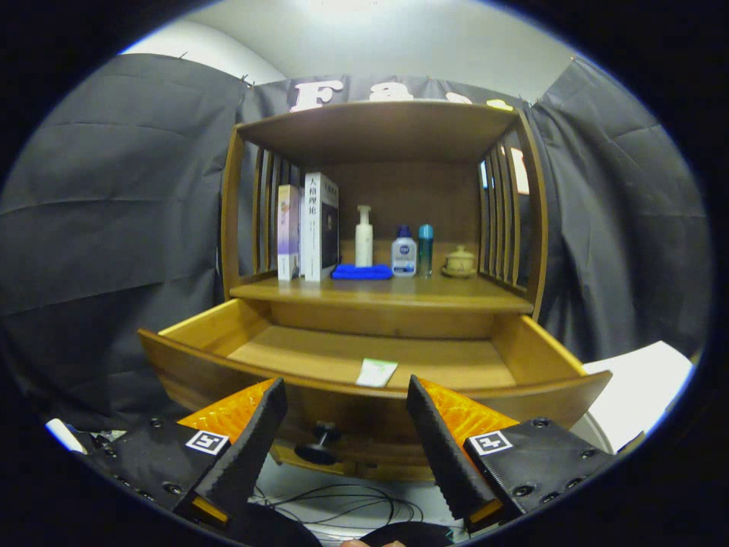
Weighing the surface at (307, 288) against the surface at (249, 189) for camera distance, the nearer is the surface at (307, 288).
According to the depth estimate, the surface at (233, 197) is four hundred eight millimetres from the camera.
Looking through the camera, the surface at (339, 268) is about five hundred fifty-one millimetres away.
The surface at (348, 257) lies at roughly seven hundred four millimetres from the camera.
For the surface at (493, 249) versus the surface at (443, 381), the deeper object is the surface at (493, 249).
